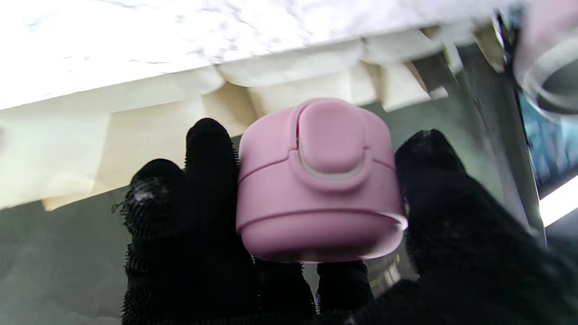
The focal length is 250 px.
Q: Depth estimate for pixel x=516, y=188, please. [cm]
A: 107.6 cm
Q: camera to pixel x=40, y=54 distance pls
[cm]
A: 26.4 cm
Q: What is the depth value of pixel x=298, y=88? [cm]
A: 68.3 cm
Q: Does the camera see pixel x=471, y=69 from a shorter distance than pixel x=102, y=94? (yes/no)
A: no
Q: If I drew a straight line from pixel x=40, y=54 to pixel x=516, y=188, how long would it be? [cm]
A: 154.9 cm
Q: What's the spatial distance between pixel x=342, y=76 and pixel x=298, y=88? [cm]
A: 15.5 cm
